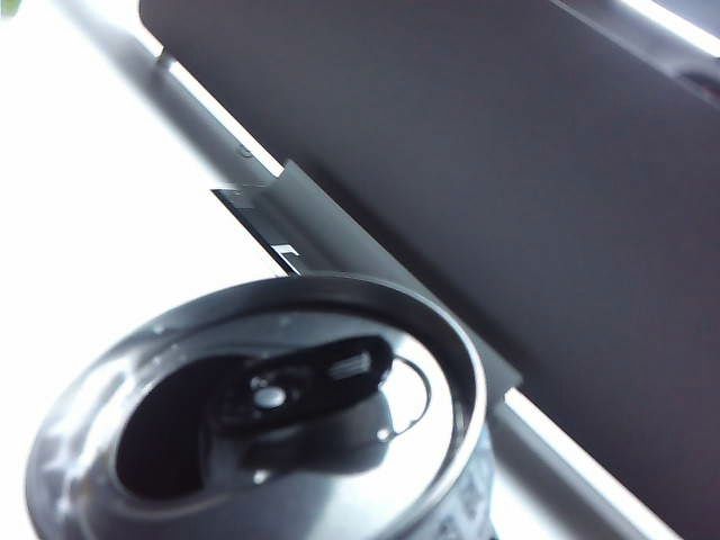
Operator: The surface at column 577, row 264 is how far from the surface at column 417, row 221?
Robot: 0.169 metres
Operator: Could you check if the surface at column 597, row 133 is closer to the camera than 0.3 metres?
Robot: no
Operator: Which is farther from the spot the photo was taken from, the surface at column 583, row 426 or the surface at column 393, row 252?
Robot: the surface at column 393, row 252
Operator: Can you tell how far the surface at column 577, row 264 is from the camera?
Robot: 0.471 metres
Operator: what's the gap in depth from the surface at column 674, row 273 to the surface at column 417, row 221
Robot: 0.126 metres
Operator: From this vantage point, how far off is the surface at column 276, row 214?
Robot: 0.597 metres
Operator: Estimate how far the surface at column 583, row 426 lies from the surface at column 597, row 133 in the physical scene.
Robot: 0.272 metres
Operator: Judging from the image, how far is the surface at column 393, row 252 from the surface at column 276, row 214?
Robot: 0.144 metres
